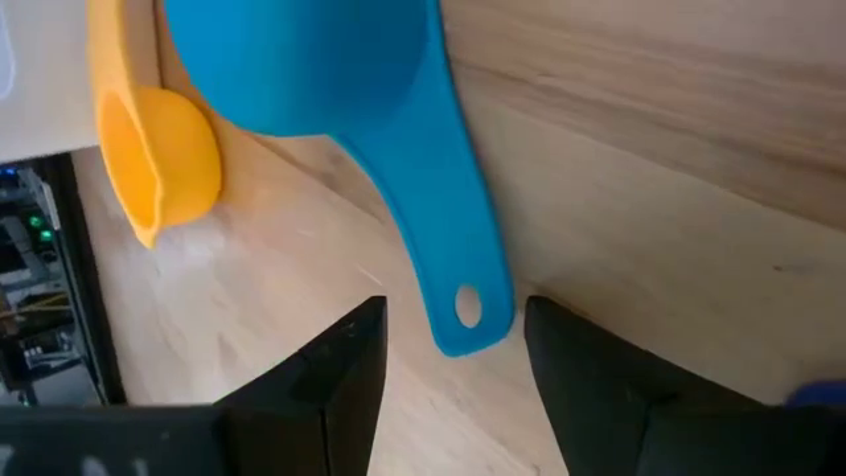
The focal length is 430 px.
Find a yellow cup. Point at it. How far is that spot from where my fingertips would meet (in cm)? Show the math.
Where the fingertips would meet: at (466, 316), depth ≈ 11.0 cm
Yellow cup: at (153, 130), depth ≈ 17.7 cm
Forward = object depth − fingertip depth = 17.7 − 11.0 = 6.7 cm
Right of the fingertips ≈ -12.4 cm
Down from the fingertips ≈ -6.6 cm
Distance = √(forward² + right² + down²) = √(6.7² + (-12.4)² + (-6.6)²) = 15.6 cm
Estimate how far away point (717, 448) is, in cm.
4.8
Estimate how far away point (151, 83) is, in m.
0.218
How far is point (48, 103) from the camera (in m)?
0.187
